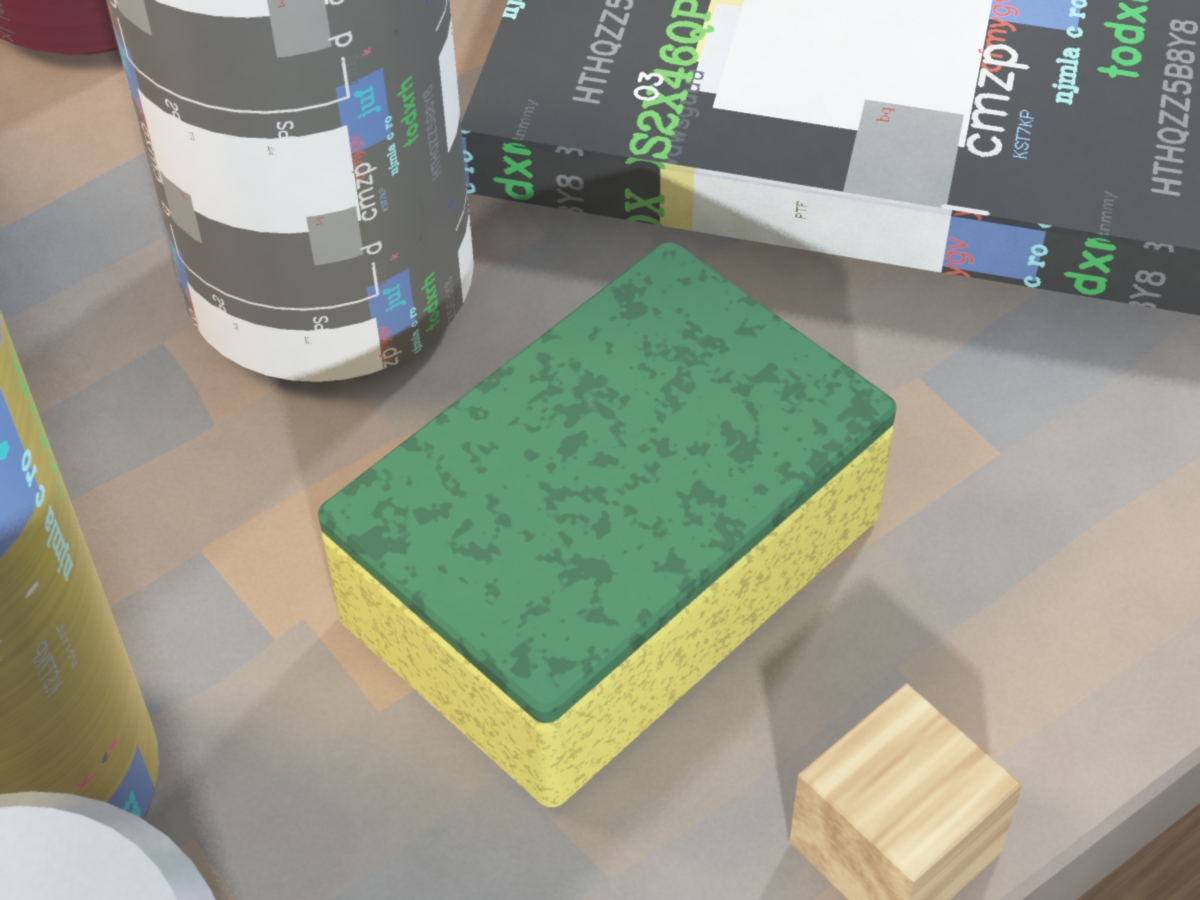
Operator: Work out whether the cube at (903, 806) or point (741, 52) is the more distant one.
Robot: Point (741, 52) sits farther back.
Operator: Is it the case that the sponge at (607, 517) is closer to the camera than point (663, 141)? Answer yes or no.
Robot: Yes
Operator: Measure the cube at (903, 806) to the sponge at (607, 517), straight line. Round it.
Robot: Roughly 7 centimeters in a straight line.
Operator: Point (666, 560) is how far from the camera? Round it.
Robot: Maybe 39 centimeters.
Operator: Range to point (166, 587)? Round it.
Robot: Depth: 43 centimeters.
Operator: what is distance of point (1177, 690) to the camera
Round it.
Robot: I'd estimate 41 centimeters.
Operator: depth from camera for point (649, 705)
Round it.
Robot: It's 40 centimeters away.
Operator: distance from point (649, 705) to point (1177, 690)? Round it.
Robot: That's roughly 10 centimeters.
